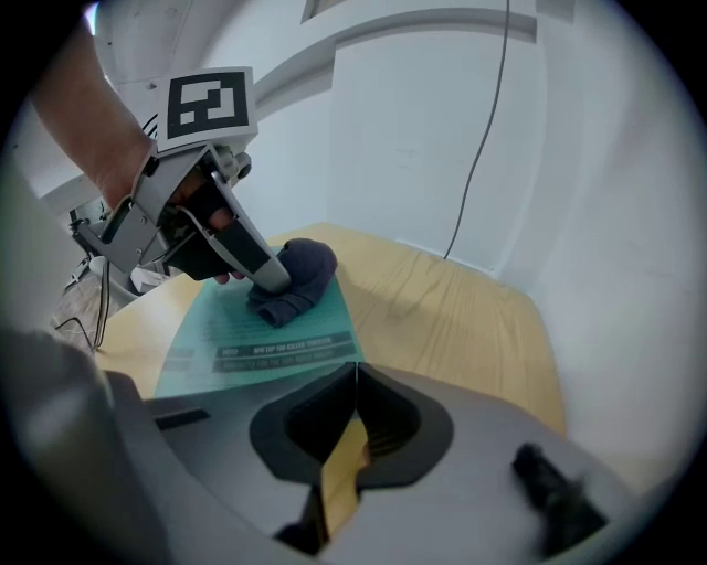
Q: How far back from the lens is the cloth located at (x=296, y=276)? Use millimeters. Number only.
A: 151
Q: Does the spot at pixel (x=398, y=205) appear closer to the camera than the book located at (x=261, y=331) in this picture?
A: No.
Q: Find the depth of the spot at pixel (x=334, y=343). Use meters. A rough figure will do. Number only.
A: 0.13
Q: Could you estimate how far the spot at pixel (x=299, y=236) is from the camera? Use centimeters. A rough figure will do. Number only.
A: 40
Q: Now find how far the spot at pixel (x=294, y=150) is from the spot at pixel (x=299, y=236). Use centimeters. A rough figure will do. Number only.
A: 75
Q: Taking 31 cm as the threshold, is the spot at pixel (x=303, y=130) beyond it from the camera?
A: Yes.
